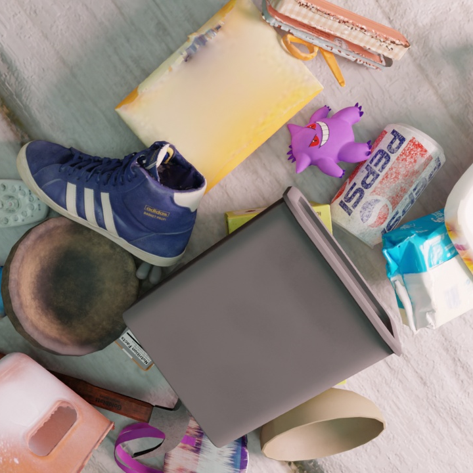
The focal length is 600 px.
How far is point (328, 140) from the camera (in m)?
0.688
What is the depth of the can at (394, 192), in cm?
71.2
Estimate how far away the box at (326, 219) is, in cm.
73.3
